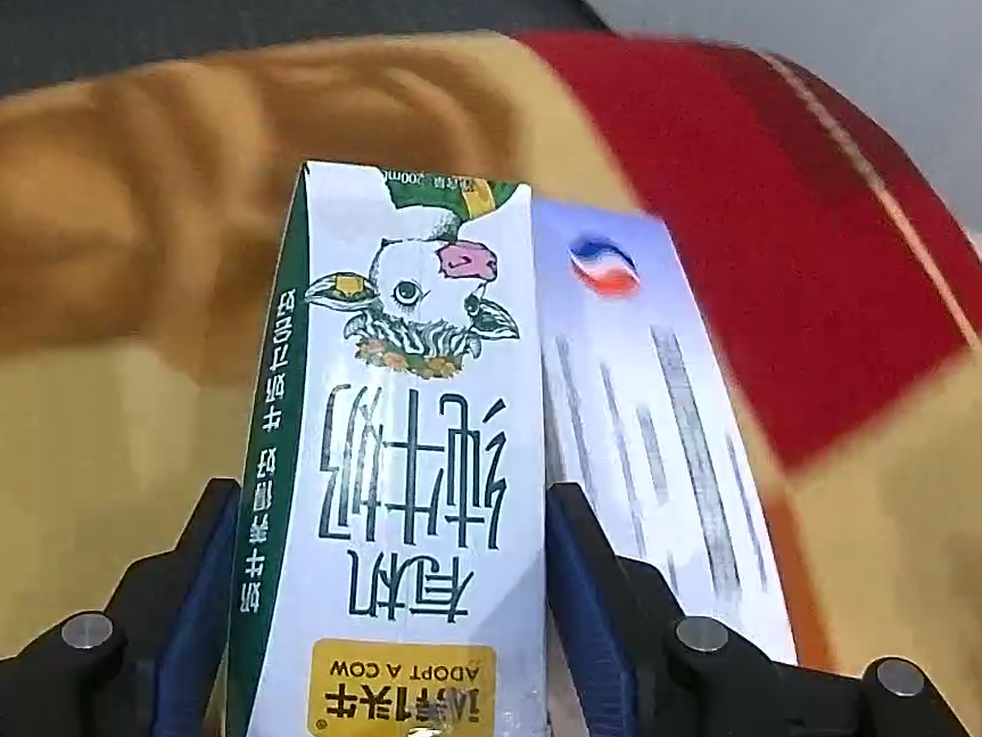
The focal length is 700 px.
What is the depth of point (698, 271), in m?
0.184
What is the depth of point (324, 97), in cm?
19.1
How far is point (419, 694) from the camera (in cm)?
8.8
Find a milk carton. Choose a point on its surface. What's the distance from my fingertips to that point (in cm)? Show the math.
Where the fingertips would meet: pixel (391, 518), depth: about 13.1 cm
Milk carton: pixel (387, 702), depth: about 8.7 cm
Forward = object depth - fingertip depth = 8.7 - 13.1 = -4.4 cm
Right of the fingertips: about 0.0 cm
Down from the fingertips: about 1.6 cm
Distance = sqrt(forward^2 + right^2 + down^2) = sqrt((-4.4)^2 + 0.0^2 + 1.6^2) = 4.7 cm
